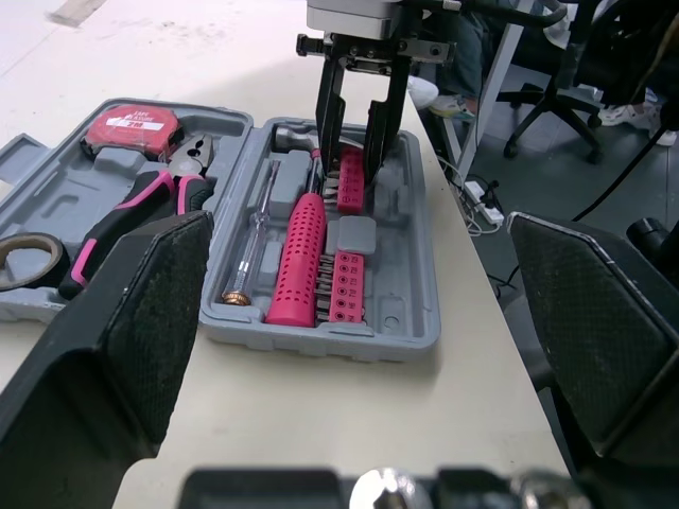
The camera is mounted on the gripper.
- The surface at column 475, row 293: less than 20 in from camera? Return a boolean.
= true
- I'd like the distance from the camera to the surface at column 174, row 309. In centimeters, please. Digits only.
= 7.4
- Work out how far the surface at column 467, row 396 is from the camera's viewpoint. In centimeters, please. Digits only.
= 19.9
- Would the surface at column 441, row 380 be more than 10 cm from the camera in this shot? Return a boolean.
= true
